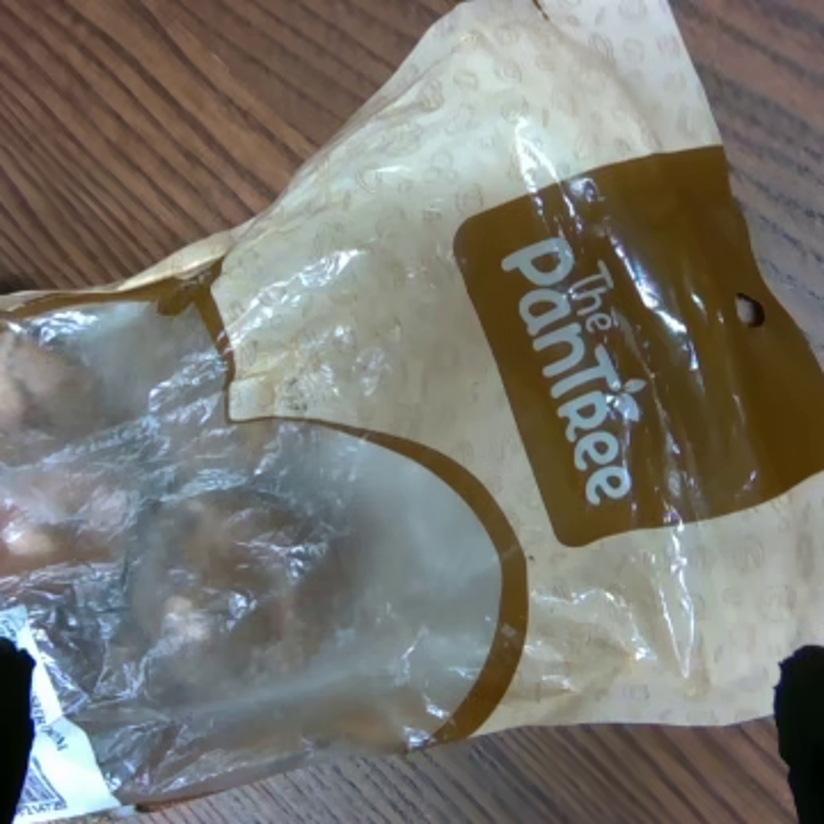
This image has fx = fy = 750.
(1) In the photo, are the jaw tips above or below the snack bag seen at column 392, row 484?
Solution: Below.
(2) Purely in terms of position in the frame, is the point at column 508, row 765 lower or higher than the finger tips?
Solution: Lower.
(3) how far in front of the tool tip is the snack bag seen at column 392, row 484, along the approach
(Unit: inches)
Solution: 2 inches.
